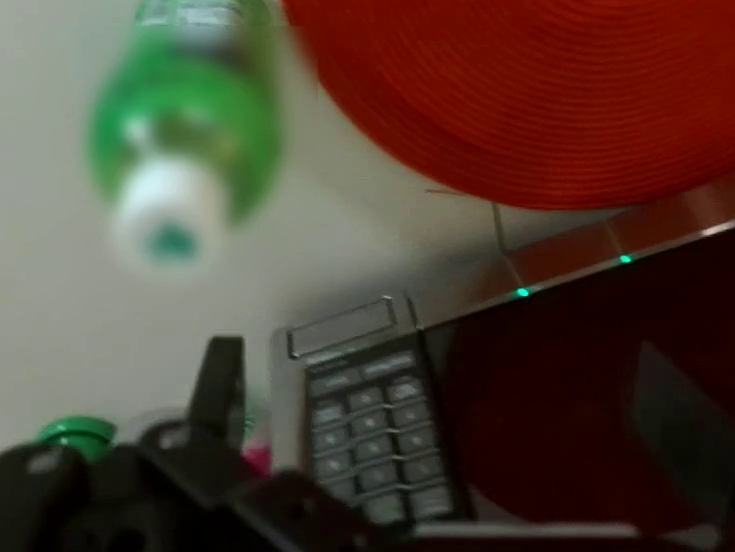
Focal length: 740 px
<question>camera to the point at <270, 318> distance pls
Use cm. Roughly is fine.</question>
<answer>48 centimetres</answer>
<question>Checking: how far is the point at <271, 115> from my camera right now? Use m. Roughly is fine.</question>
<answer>0.27 metres</answer>
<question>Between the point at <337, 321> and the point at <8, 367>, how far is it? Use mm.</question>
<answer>228 millimetres</answer>
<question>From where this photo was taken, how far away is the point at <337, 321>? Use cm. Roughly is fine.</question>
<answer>44 centimetres</answer>
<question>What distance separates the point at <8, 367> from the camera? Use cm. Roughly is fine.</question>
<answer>48 centimetres</answer>
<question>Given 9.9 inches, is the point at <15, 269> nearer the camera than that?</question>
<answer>no</answer>
